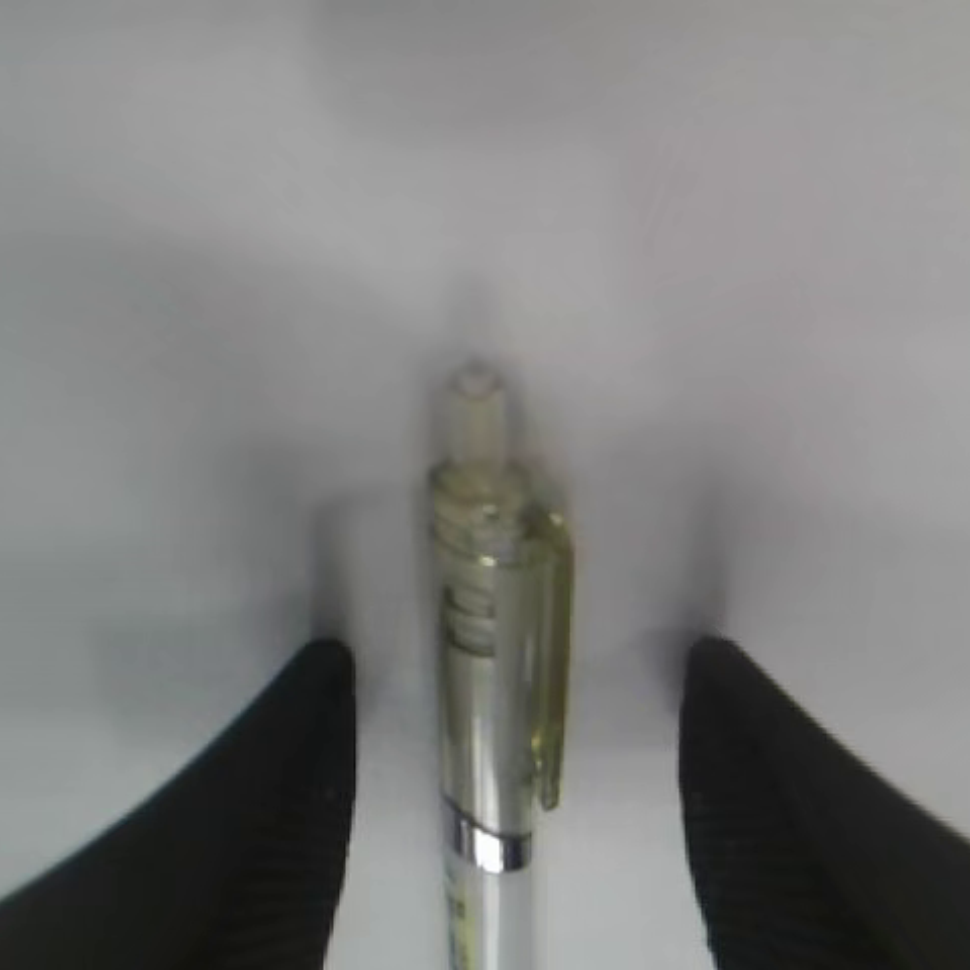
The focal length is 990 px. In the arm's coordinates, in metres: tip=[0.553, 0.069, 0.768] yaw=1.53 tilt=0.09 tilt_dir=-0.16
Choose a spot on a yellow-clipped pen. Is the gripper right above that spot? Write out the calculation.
Yellow-clipped pen: at (500, 607)
Where the gripper would land: (518, 714)
Error right in the image ≈ -0.002 m
Error up in the image ≈ 0.020 m
Image right, in the arm's axes = (cos(yaw), sin(yaw)) = (cos(1.53), sin(1.53)) = (0.041, 0.999)
Image up, in the arm's axes = (-sin(yaw), cos(yaw)) = (-0.999, 0.041)
Move = error right × image right + error up × image up = -0.002 × (0.041, 0.999) + 0.020 × (-0.999, 0.041) = (-0.020, -0.001) m
Target = tip + move = (0.553, 0.069) + (-0.020, -0.001) = (0.533, 0.068) m
Length of the move = √((-0.020)² + (-0.001)²) = 0.02002 m
Lined up (within 0.02 m)? 0.02002 ≥ 0.02, so no
